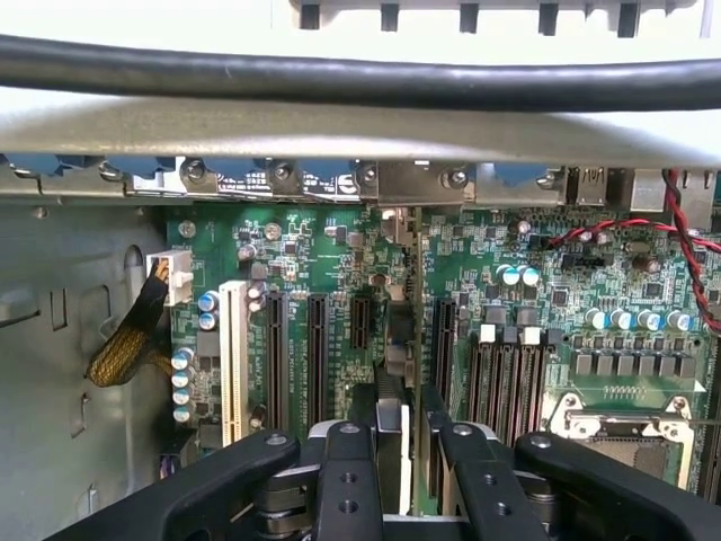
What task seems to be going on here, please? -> The gripper seems to be inserting or removing an upright expansion card in a computer.
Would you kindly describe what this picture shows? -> A black two-fingered gripper reaches into an open metal computer case, over a green circuit board with card slots, a bundled power cable on the left and twisted red and black wires on the right.
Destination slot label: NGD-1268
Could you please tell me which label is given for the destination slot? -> The destination slot label is NGD-1268.
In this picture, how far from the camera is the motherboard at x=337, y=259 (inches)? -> About 8.5 inches.
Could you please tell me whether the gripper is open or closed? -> Nearly closed, around a thin card
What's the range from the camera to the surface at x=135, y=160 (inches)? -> About 3.6 inches.
